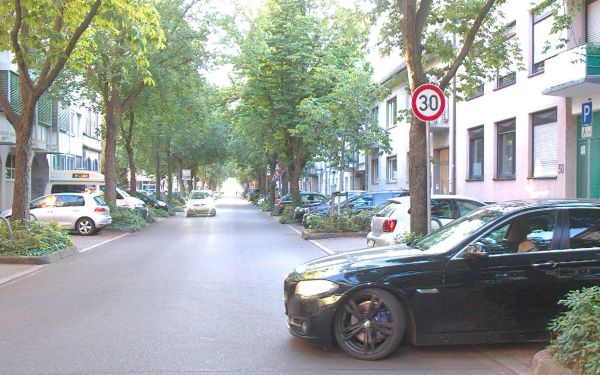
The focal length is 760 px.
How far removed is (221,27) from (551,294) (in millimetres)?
26731

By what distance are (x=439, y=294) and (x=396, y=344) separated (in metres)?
0.59

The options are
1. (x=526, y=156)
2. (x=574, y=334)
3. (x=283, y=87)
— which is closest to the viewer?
(x=574, y=334)

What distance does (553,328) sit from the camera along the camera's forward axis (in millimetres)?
6179

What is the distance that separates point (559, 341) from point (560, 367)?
48cm

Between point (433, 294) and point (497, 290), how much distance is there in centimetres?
65

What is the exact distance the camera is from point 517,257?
23.7ft

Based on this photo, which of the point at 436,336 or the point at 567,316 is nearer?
the point at 567,316

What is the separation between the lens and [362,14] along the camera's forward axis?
1423 cm

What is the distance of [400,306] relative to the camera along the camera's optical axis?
23.2ft

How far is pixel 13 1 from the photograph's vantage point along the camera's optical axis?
16.5 metres

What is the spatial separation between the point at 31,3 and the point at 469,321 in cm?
1307

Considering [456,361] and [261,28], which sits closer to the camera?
[456,361]

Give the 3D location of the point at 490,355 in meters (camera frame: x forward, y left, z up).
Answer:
(7.39, -1.86, -1.56)

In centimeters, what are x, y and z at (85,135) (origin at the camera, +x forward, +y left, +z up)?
(5590, 1547, 355)

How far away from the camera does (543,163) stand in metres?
22.8

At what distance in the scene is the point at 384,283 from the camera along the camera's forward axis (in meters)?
7.10

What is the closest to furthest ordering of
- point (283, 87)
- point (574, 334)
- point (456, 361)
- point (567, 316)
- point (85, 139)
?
point (574, 334)
point (567, 316)
point (456, 361)
point (283, 87)
point (85, 139)

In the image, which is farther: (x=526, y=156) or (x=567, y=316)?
(x=526, y=156)

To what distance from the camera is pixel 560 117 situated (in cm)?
2120

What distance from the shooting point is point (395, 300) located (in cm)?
709

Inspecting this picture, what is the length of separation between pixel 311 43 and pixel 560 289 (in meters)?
30.2

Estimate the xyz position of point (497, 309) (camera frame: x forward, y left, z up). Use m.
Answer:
(7.06, -1.85, -1.09)
